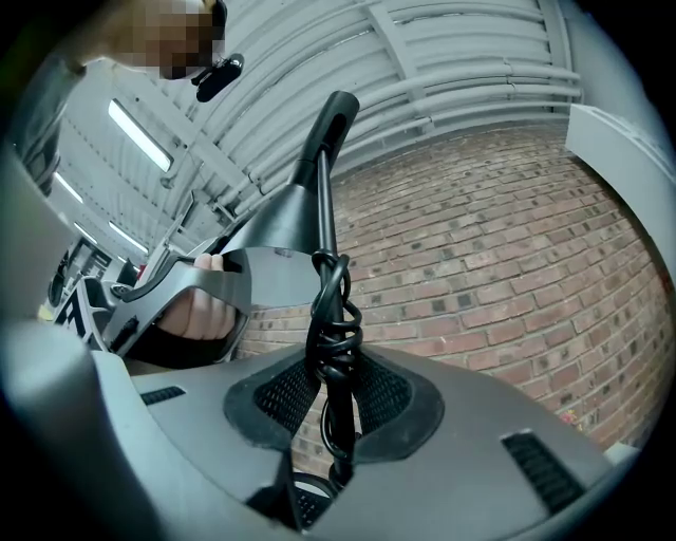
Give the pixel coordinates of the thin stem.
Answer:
(325,268)

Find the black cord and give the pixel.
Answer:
[336,332]

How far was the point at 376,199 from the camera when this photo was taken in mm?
814

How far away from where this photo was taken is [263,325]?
2.507 feet

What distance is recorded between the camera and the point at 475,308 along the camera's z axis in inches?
14.21

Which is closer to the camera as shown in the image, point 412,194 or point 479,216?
point 479,216

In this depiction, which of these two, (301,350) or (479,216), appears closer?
(301,350)

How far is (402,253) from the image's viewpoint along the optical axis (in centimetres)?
57.5

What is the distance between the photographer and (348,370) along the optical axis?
0.302 feet

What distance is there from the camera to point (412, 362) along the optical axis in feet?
0.239

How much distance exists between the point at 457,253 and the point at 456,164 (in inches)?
22.90

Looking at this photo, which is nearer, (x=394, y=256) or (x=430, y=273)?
(x=430, y=273)

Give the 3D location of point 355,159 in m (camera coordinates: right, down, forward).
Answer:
(0.142, -0.923, 1.192)

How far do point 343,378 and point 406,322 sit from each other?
424mm

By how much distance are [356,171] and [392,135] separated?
1.421ft

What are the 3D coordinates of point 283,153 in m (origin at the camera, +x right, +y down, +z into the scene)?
(-0.427, -0.894, 1.054)

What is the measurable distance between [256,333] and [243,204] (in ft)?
4.384

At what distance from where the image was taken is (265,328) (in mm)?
748

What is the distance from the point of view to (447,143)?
77.0 centimetres
